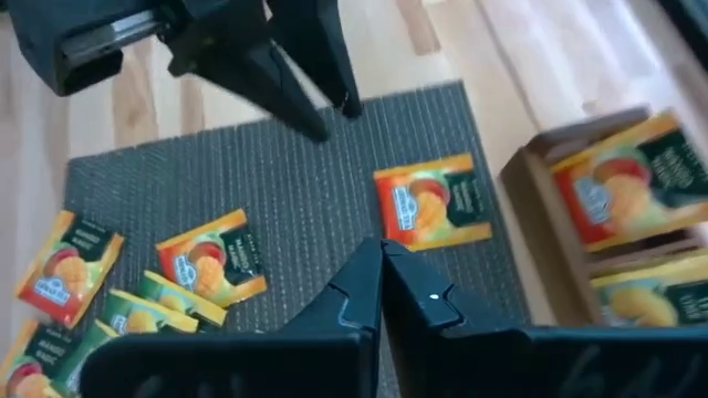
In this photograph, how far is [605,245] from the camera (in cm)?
24.2

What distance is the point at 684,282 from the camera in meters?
0.203

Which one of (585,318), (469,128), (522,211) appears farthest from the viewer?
(469,128)

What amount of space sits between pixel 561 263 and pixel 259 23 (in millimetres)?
219

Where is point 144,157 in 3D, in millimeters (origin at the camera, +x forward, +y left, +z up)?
(317, 181, 35)

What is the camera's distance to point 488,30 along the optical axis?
1.046 ft

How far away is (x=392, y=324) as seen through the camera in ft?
0.300

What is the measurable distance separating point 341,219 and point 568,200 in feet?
0.545

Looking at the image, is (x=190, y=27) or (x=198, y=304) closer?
(x=190, y=27)

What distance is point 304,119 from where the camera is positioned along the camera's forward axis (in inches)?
7.05

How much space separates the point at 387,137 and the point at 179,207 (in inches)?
7.13

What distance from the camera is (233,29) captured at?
0.145m

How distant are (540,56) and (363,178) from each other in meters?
0.185

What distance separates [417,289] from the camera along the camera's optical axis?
0.074 metres

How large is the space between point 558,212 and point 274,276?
7.86 inches

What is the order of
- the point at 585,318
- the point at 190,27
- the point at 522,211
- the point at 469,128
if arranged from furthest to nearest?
the point at 469,128 > the point at 522,211 > the point at 585,318 > the point at 190,27

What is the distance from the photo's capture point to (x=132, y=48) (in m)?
0.358

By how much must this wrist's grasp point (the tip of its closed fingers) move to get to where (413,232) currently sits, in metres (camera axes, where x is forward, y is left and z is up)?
(0.162, -0.037, -0.008)

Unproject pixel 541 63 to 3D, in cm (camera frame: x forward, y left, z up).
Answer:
(30.3, -16.2, 11.3)

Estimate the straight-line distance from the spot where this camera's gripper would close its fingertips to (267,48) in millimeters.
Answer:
108

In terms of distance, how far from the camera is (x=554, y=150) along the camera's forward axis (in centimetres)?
23.5

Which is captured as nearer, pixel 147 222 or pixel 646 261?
pixel 646 261

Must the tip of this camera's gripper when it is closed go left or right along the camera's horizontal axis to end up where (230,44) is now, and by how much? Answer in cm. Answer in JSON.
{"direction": "left", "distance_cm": 6.0}

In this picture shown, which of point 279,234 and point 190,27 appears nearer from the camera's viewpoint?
point 190,27

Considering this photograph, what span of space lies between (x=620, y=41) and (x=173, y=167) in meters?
0.395

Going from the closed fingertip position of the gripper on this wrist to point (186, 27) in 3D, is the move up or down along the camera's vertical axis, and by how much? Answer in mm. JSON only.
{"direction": "up", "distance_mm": 84}

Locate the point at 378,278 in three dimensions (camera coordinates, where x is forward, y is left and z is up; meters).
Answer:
(0.079, -0.006, -0.018)
